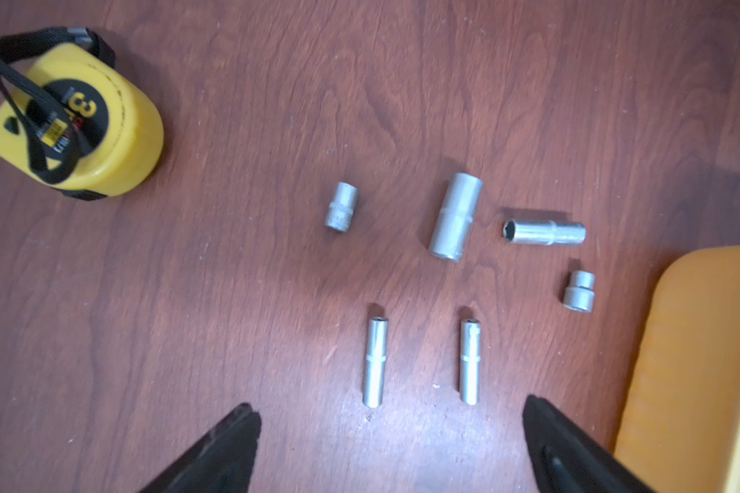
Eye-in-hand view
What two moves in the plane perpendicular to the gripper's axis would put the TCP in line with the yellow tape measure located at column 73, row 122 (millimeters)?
Left 139 mm / up 79 mm
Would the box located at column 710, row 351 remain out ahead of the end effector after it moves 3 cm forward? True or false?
True
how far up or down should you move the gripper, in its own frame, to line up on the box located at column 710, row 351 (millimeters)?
Down 27 mm
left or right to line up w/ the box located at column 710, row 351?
Right
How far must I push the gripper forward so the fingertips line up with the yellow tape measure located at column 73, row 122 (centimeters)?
6.9 cm
